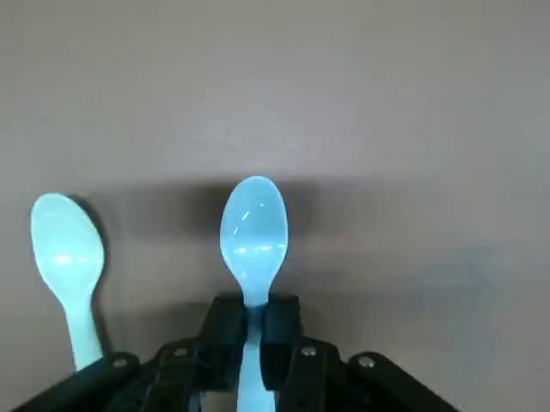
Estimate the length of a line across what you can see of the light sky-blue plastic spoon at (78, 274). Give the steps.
Physical span ≈ 2.6 cm
Edge pixels: (49, 286), (102, 266)
Span in the image = √((102 - 49)² + (286 - 266)²) = 57 px
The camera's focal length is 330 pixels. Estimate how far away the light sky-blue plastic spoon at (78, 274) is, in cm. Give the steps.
Distance = focal length × physical span / span in the image = 330 × 2.6 / 57 = 15.1 cm
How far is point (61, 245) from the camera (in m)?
0.157
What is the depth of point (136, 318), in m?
0.170
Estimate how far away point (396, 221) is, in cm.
17.1
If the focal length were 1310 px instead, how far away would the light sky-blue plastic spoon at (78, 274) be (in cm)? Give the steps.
Distance = focal length × physical span / span in the image = 1310 × 2.6 / 57 = 59.8 cm
